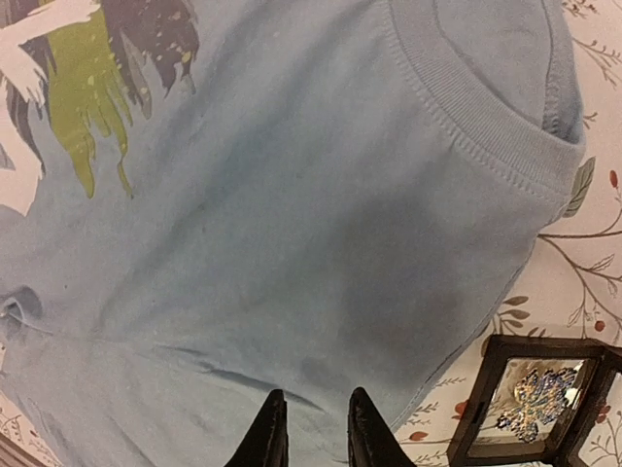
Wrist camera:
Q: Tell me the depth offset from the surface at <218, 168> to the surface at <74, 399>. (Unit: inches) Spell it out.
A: One inch.
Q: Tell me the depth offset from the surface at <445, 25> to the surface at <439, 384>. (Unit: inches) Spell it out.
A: One inch.
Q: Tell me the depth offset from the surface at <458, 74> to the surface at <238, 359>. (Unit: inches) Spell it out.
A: One inch.
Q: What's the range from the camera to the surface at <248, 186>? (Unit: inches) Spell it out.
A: Five inches.
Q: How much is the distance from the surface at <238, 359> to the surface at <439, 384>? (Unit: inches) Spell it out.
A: Three inches.
